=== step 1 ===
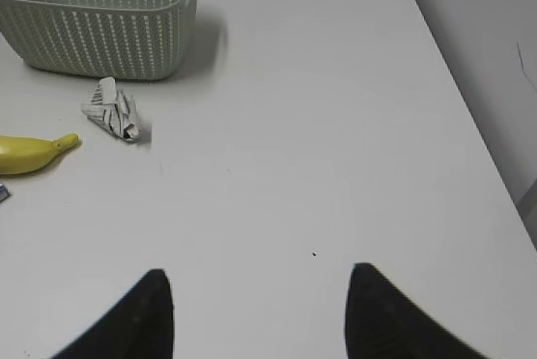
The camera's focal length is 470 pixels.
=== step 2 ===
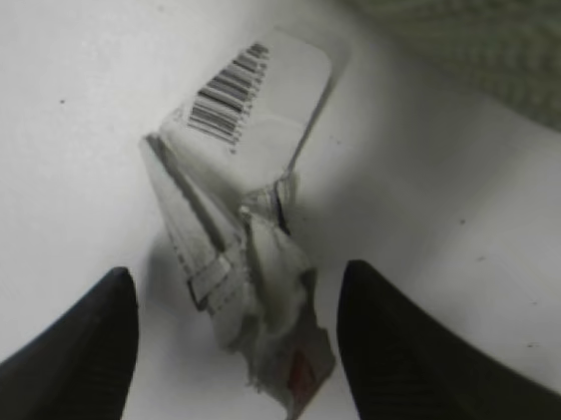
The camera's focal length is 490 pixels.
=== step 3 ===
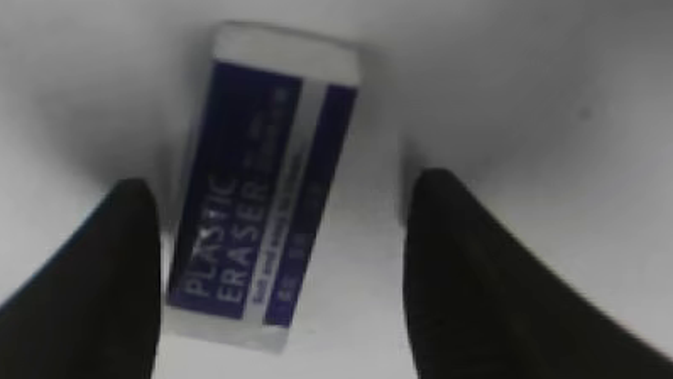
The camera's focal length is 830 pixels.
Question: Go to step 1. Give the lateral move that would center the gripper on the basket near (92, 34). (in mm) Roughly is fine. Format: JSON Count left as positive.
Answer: {"left_mm": 154}

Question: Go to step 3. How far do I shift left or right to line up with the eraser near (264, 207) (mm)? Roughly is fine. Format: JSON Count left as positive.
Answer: {"left_mm": 3}

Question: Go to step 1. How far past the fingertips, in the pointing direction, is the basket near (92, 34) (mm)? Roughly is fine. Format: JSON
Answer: {"result_mm": 383}

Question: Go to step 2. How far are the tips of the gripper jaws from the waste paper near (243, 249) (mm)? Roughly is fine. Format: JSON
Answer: {"result_mm": 17}

